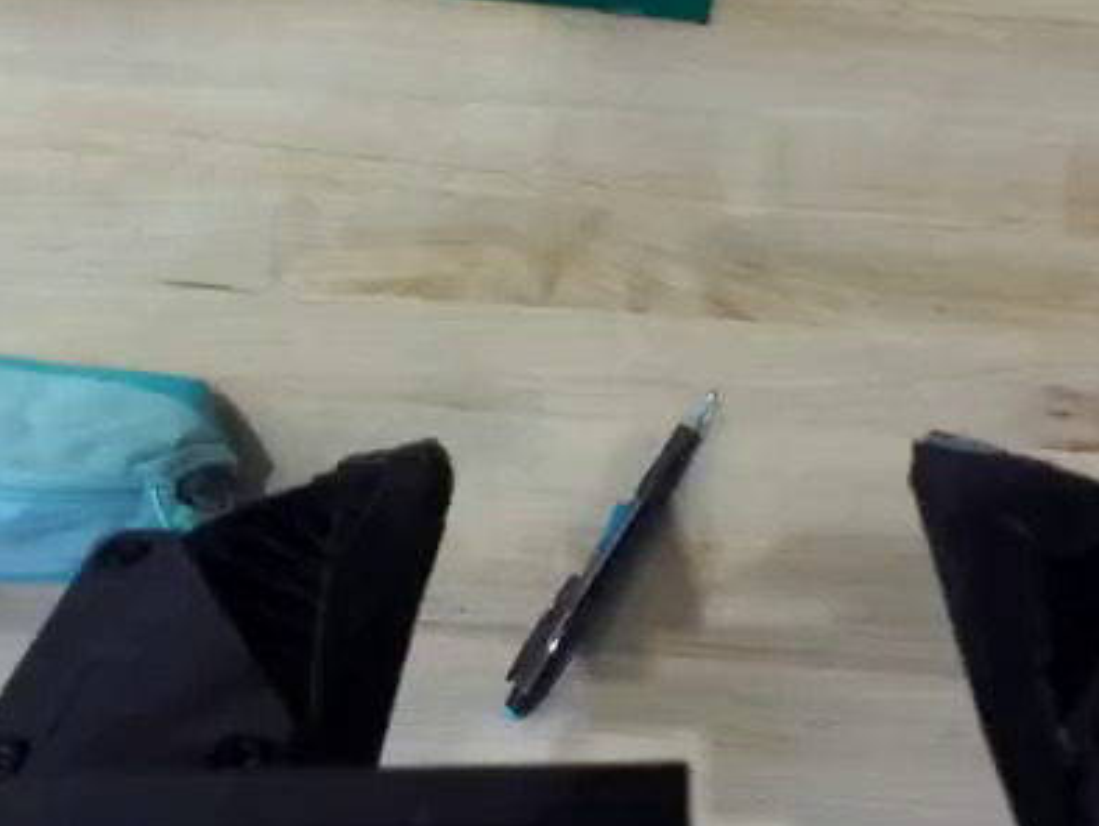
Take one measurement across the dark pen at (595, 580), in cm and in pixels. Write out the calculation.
True span ≈ 14.6 cm
Edges: (508, 712), (718, 396)
Span in pixels = √((718 - 508)² + (712 - 396)²) = 379 px
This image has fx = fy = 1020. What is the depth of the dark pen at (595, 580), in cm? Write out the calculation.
Depth = focal length · true span / span in pixels = 1020 · 14.6 / 379 = 39.3 cm
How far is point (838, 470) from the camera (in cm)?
40.6
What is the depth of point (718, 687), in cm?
39.0
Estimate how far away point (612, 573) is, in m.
0.395
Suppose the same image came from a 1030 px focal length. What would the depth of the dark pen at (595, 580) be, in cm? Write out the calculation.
Depth = focal length · true span / span in pixels = 1030 · 14.6 / 379 = 39.7 cm
